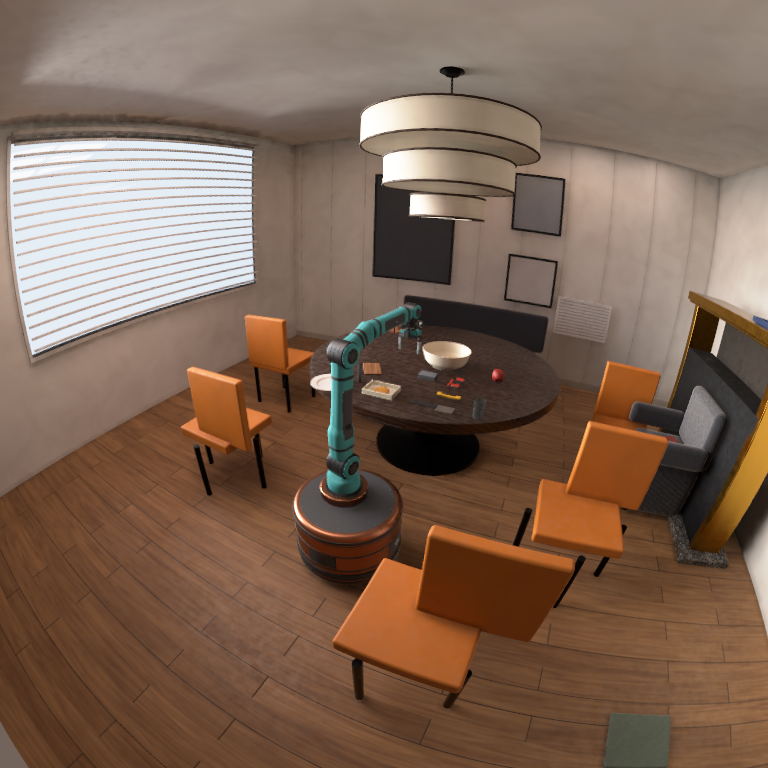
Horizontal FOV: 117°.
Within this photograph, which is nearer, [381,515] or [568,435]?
[381,515]

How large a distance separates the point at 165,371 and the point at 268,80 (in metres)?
3.09

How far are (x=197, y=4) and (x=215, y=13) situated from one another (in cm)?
14.0

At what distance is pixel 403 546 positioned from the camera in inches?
85.59

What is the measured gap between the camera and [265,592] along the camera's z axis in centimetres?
179.1

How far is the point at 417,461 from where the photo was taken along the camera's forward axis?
9.590 feet

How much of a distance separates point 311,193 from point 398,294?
197.3cm

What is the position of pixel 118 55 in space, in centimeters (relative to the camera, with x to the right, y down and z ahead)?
(-154.1, -190.6, 118.3)

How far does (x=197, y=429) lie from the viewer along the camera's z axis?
239.0 centimetres

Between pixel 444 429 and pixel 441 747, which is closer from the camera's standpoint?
pixel 441 747

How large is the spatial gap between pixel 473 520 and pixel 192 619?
72.97 inches

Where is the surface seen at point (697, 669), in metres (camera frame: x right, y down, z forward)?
(1.707, 1.554, 1.101)

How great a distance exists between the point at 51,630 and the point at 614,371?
4.21 m

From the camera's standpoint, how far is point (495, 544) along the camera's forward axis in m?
1.05

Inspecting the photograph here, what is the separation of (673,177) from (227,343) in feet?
19.16

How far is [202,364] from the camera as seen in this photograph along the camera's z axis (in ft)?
13.78

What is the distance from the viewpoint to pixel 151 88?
1.81m

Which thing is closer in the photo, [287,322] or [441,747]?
[441,747]

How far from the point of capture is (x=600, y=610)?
1630mm

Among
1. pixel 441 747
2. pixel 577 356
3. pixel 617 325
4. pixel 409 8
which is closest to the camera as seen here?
pixel 441 747

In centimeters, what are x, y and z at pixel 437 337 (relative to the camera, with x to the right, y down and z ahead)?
(49.1, -42.7, 341.7)

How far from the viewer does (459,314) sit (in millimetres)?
4161

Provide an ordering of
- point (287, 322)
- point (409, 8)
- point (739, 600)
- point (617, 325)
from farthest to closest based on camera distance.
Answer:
point (287, 322)
point (617, 325)
point (739, 600)
point (409, 8)
